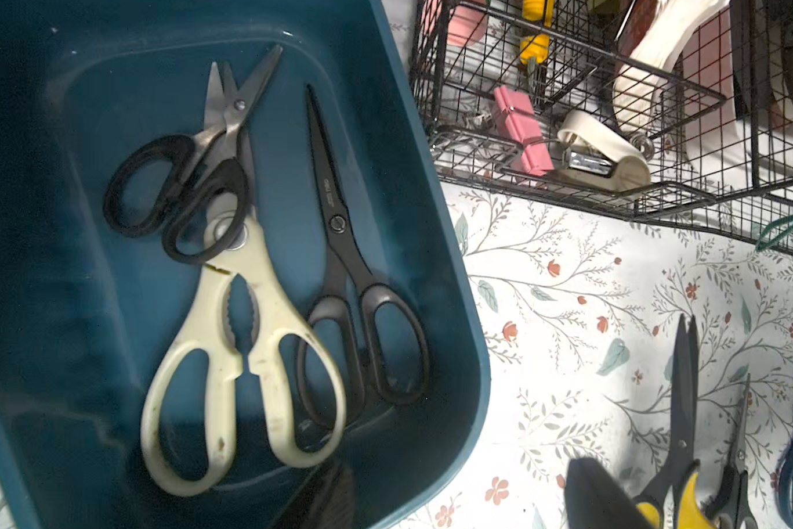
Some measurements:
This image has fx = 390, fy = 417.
pixel of the box: (18, 30)
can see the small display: no
